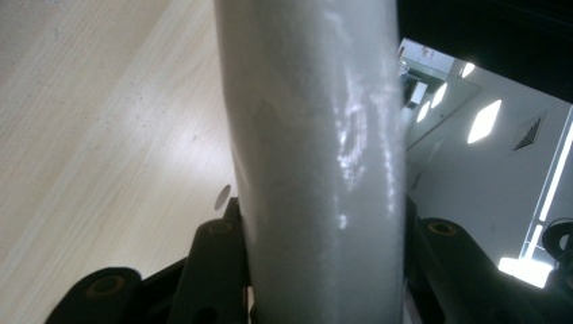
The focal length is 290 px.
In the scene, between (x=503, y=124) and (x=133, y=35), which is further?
(x=503, y=124)

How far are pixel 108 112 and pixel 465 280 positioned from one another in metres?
0.22

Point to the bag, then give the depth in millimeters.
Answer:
[318,135], 63 millimeters

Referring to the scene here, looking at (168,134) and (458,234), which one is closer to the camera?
(458,234)

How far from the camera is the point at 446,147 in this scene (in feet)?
9.01

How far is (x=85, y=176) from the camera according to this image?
0.21 meters

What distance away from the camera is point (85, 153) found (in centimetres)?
19.7

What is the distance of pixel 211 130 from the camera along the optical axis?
36.4 centimetres

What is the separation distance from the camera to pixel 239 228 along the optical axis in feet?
0.26

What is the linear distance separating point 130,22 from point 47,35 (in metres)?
0.05

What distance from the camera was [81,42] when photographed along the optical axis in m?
0.16

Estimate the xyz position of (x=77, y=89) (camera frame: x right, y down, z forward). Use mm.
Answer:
(-122, -42, 171)

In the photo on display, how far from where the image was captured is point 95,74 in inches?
6.99

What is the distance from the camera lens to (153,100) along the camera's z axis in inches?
9.36

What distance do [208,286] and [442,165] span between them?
3067 millimetres

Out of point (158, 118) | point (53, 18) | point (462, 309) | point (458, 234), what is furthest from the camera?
point (158, 118)

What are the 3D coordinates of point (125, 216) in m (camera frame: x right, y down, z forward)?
(-0.150, 0.051, 0.272)

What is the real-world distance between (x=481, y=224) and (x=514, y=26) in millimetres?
2062
